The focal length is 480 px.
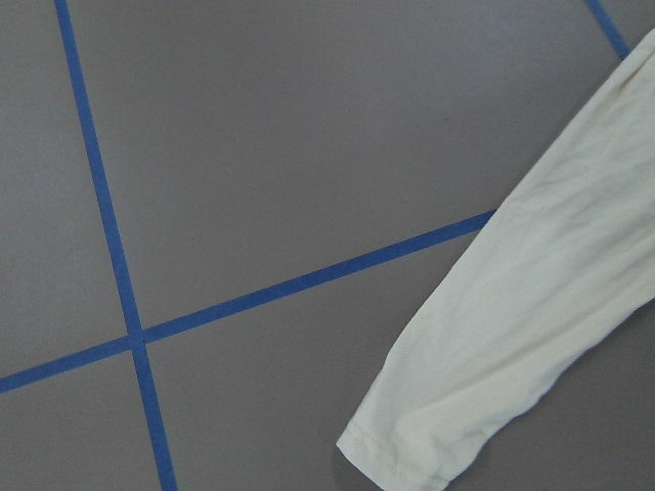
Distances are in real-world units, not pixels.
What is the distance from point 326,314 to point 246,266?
0.218 feet

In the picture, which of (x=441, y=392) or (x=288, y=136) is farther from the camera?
(x=288, y=136)

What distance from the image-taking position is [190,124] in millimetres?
365

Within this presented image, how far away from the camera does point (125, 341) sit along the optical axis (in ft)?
1.07

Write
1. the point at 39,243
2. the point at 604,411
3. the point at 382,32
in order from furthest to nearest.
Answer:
the point at 382,32 → the point at 39,243 → the point at 604,411

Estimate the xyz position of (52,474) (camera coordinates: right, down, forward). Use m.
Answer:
(-0.179, 0.147, 0.308)

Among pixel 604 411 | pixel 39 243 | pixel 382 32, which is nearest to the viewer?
pixel 604 411

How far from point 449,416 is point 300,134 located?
0.22 metres

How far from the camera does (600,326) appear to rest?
0.975 ft

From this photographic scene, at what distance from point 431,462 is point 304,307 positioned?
12.4cm

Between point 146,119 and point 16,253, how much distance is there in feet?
0.45

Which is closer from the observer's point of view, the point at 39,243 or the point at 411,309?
the point at 411,309

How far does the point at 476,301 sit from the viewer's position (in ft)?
1.02

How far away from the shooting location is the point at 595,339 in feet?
0.97

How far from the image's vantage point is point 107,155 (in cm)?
36.4

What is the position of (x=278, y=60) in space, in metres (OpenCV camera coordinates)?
(-0.039, -0.147, 0.373)

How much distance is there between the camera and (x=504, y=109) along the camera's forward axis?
0.35 metres

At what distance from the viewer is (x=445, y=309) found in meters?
0.31

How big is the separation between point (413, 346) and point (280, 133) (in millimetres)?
182

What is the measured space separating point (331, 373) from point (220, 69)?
9.78 inches

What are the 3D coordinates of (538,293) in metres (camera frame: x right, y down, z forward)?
(0.137, 0.029, 0.310)

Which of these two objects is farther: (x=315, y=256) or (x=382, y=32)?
(x=382, y=32)

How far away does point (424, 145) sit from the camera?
34.6 centimetres
